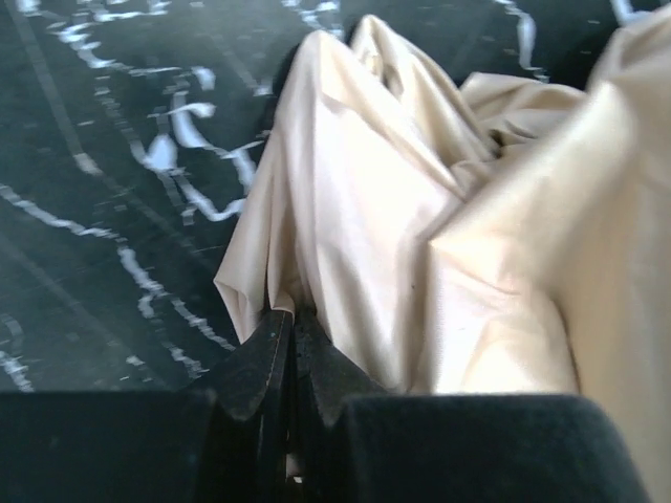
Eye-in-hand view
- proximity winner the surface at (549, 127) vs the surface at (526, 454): The surface at (526, 454).
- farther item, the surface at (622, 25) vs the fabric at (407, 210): The surface at (622, 25).
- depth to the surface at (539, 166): 0.132 m.
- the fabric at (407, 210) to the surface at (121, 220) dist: 0.081 m.
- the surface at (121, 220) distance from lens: 0.125 m.
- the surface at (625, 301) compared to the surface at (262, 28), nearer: The surface at (262, 28).
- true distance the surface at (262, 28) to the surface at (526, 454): 0.119 m.
